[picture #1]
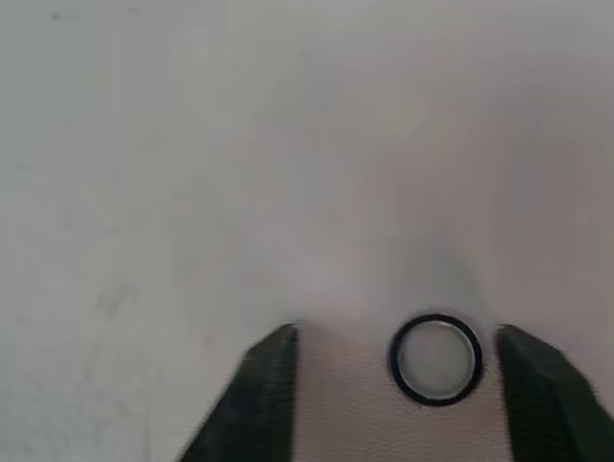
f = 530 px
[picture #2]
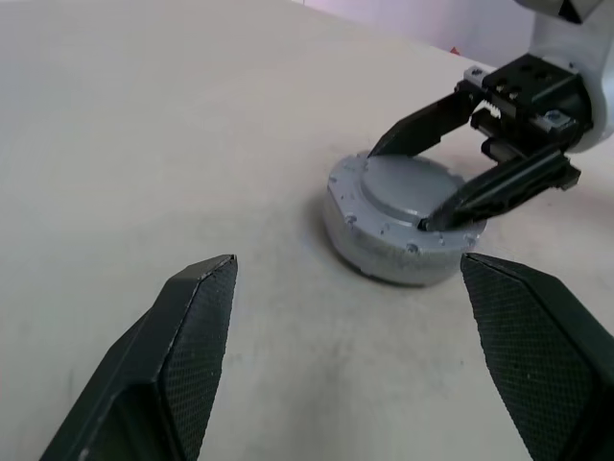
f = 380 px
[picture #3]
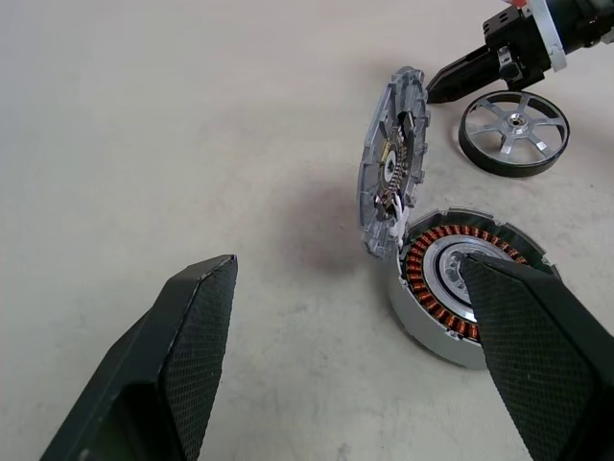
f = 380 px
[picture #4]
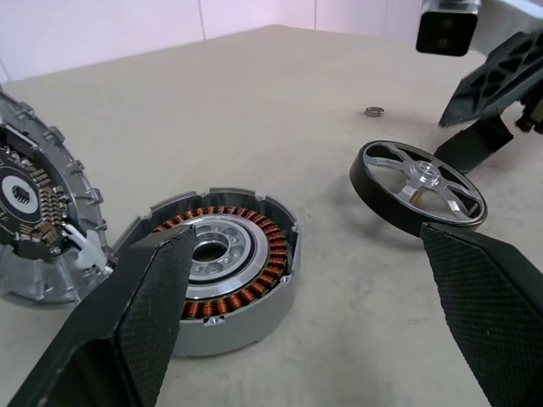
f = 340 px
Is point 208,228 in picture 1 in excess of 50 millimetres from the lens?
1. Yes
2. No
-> 1
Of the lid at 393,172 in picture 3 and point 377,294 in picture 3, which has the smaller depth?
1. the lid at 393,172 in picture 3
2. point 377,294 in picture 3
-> 1
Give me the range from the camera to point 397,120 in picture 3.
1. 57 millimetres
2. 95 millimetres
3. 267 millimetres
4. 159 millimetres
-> 4
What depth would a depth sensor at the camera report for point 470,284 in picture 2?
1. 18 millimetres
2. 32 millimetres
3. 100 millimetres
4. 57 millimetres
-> 3
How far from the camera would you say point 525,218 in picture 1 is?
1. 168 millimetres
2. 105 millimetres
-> 2
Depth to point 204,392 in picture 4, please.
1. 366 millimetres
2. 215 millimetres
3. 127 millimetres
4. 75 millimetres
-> 3
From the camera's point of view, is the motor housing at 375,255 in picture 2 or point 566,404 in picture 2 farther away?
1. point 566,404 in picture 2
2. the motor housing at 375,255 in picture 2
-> 2
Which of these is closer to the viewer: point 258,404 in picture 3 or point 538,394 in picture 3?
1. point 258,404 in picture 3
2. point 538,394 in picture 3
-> 2
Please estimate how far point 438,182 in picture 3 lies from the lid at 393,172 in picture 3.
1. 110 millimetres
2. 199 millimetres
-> 1
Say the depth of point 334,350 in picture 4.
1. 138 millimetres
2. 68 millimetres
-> 1
